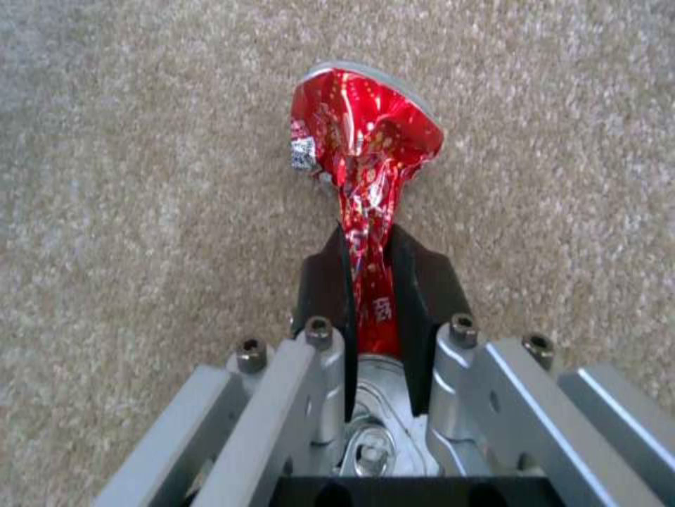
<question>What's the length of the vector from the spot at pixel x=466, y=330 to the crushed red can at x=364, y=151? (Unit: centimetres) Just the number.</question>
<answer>5.8</answer>
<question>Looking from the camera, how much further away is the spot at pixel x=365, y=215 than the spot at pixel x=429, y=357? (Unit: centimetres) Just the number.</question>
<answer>2.9</answer>
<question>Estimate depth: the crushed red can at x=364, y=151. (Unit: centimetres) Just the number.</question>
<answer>11.8</answer>
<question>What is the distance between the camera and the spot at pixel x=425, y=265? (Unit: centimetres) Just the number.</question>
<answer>10.7</answer>
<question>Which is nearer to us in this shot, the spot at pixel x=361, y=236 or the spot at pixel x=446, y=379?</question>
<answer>spot at pixel x=446, y=379</answer>
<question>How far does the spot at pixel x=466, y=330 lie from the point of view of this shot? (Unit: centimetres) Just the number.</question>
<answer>8.4</answer>
